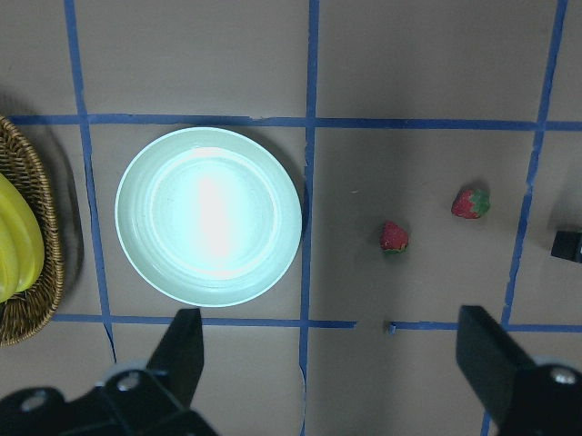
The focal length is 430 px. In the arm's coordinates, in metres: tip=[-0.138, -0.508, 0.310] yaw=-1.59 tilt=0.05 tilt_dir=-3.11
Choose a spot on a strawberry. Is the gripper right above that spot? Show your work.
Strawberry: pixel (471, 204)
Where the gripper would land: (314, 178)
Offset right in the image ≈ 0.161 m
Offset up in the image ≈ -0.025 m
Image right, in the arm's axes = (cos(yaw), sin(yaw)) = (cos(-1.59), sin(-1.59)) = (-0.019, -1.000)
Image up, in the arm's axes = (-sin(yaw), cos(yaw)) = (1.000, -0.019)
Move = offset right * image right + offset up * image up = 0.161 * (-0.019, -1.000) + (-0.025) * (1.000, -0.019) = (-0.028, -0.161) m
Goal = tip + move = (-0.138, -0.508) + (-0.028, -0.161) = (-0.166, -0.669) m
Distance to move = sqrt((-0.028)^2 + (-0.161)^2) = 0.163 m
Lined up (within 0.02 m)? 0.163 >= 0.02, so no
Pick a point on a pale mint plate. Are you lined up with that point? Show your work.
Pale mint plate: pixel (209, 209)
Where the gripper would land: (314, 178)
Offset right in the image ≈ -0.114 m
Offset up in the image ≈ -0.031 m
Image right, in the arm's axes = (cos(yaw), sin(yaw)) = (cos(-1.59), sin(-1.59)) = (-0.019, -1.000)
Image up, in the arm's axes = (-sin(yaw), cos(yaw)) = (1.000, -0.019)
Move = offset right * image right + offset up * image up = -0.114 * (-0.019, -1.000) + (-0.031) * (1.000, -0.019) = (-0.029, 0.115) m
Goal = tip + move = (-0.138, -0.508) + (-0.029, 0.115) = (-0.167, -0.393) m
Distance to move = sqrt((-0.029)^2 + 0.115^2) = 0.119 m
Lined up (within 0.02 m)? 0.119 >= 0.02, so no
